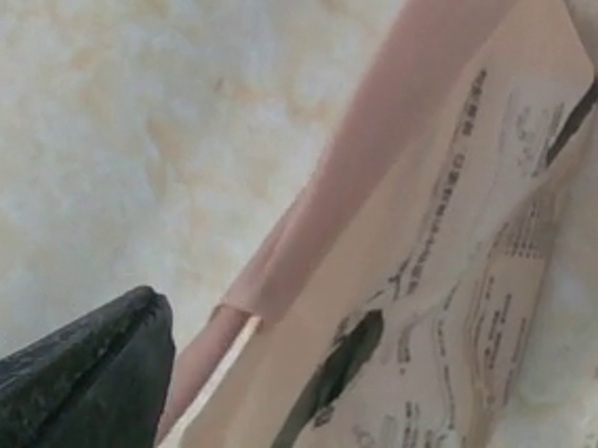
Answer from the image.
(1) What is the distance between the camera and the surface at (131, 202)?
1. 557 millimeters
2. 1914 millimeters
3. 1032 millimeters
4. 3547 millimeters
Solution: 1
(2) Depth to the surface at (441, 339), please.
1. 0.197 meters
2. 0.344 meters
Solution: 2
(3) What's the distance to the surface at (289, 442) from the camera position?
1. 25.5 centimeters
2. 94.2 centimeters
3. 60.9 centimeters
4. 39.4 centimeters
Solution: 1
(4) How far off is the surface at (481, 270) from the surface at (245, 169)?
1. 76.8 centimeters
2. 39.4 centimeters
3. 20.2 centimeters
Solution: 3
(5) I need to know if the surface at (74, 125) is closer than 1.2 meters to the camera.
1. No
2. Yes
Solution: 2
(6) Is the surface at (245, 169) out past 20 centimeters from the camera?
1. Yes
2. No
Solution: 1
